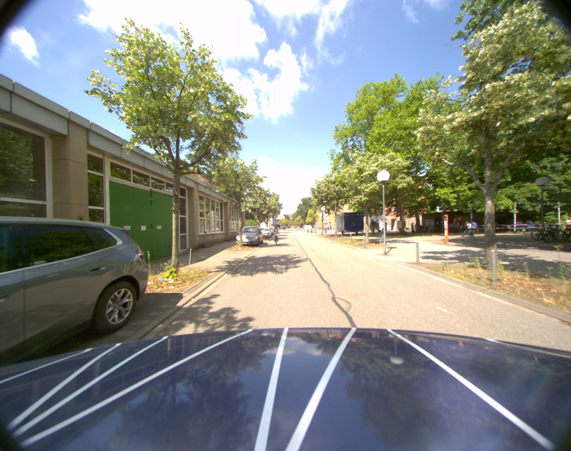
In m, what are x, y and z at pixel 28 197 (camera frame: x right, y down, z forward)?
(-7.33, -0.86, 5.70)

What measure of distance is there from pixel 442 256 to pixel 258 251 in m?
9.94

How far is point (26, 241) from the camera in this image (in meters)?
2.10

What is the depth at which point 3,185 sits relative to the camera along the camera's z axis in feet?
16.3

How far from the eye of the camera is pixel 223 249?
14.7 m

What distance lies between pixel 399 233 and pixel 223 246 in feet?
62.9

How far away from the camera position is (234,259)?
33.4 feet

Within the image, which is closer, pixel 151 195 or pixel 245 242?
pixel 151 195

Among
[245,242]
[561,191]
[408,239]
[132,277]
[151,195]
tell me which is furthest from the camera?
[561,191]

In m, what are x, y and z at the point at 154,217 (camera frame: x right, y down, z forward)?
(-6.61, -0.51, 10.02)

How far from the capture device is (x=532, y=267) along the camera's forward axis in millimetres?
6393

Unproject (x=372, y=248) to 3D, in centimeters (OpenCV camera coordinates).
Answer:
(553, 131, 1294)

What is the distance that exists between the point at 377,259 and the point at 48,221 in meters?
11.8

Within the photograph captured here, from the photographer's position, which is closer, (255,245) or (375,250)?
(375,250)

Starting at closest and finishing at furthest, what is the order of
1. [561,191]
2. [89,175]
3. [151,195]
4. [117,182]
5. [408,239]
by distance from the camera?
1. [89,175]
2. [117,182]
3. [151,195]
4. [408,239]
5. [561,191]

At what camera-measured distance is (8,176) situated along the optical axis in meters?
4.88

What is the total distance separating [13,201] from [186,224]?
8163 mm

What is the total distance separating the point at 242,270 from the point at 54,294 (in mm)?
5655

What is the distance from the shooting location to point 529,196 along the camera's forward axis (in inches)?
786

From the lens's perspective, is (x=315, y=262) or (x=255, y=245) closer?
(x=315, y=262)

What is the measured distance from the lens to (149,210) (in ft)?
31.8

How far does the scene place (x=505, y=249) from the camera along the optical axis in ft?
33.0

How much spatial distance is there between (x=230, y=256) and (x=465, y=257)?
1109 centimetres
